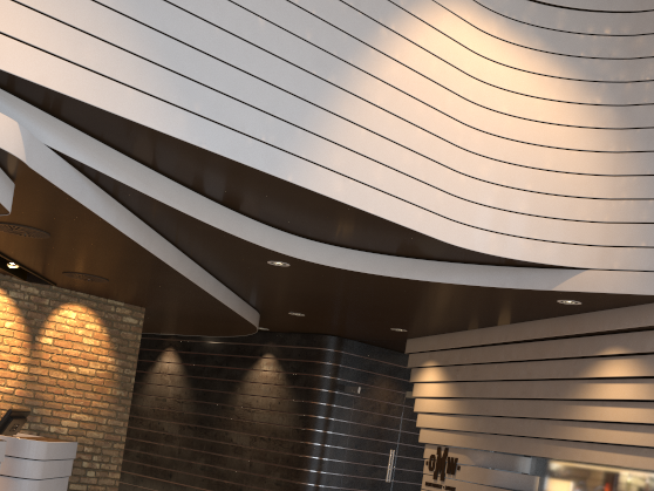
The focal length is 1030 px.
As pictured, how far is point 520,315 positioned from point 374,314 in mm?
1868

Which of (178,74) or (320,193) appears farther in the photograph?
(320,193)

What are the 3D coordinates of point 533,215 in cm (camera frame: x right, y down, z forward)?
(157, -21, 824)

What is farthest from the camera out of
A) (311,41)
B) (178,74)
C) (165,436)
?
(165,436)

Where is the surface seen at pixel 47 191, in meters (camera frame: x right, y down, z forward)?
(-1.68, -0.33, 6.22)

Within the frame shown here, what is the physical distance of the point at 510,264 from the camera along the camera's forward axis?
330 inches

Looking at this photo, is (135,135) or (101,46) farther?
(135,135)

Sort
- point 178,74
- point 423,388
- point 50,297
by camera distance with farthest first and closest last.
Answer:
point 423,388
point 50,297
point 178,74

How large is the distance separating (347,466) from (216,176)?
742cm

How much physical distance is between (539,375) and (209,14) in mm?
5177

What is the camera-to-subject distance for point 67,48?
553cm

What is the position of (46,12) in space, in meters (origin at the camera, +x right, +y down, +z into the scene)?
(-1.44, -1.19, 5.45)

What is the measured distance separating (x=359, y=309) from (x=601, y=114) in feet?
11.5

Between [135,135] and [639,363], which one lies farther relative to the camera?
[639,363]

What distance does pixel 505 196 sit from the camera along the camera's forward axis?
8.20 meters

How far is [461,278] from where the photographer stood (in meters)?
8.51

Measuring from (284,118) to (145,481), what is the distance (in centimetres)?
1015

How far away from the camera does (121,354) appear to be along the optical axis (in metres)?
11.7

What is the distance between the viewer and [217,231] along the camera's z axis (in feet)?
25.3

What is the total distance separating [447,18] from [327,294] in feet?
10.4

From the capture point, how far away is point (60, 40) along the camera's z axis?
550 cm

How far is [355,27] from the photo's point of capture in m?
7.19

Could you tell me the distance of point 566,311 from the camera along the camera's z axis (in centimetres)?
914
